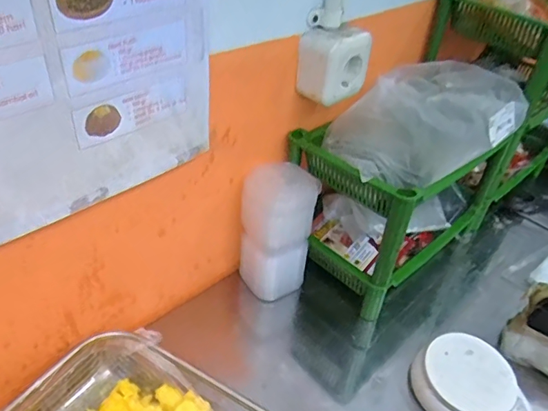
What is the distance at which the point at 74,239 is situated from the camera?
18.62 inches

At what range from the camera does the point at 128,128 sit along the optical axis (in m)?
0.449

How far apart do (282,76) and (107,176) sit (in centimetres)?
24.2

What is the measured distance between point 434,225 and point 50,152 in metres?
0.551

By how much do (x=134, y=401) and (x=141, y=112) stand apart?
300 mm

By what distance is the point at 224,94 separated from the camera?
52.0cm

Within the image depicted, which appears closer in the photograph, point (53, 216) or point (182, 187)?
point (53, 216)

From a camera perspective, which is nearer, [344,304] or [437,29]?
[344,304]

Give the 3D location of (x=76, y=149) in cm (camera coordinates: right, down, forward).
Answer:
(-17.4, -4.9, 42.0)

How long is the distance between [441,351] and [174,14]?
19.01 inches

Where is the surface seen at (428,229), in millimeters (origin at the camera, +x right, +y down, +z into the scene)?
(239, 38, 735)

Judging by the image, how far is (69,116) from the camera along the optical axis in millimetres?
400

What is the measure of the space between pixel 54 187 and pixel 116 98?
95 millimetres

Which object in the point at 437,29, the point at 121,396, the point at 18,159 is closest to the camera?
the point at 18,159

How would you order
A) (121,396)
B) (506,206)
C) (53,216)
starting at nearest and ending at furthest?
1. (53,216)
2. (121,396)
3. (506,206)

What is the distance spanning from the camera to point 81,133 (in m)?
0.417

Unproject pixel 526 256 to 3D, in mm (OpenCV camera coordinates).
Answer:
(400, 80, 757)

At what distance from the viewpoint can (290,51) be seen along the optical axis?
556 millimetres

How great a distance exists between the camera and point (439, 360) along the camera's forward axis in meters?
0.575

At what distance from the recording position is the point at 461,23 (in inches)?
32.64

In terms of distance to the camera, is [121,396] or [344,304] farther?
[344,304]

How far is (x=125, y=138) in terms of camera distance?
451 millimetres

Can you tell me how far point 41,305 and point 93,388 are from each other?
0.109 metres
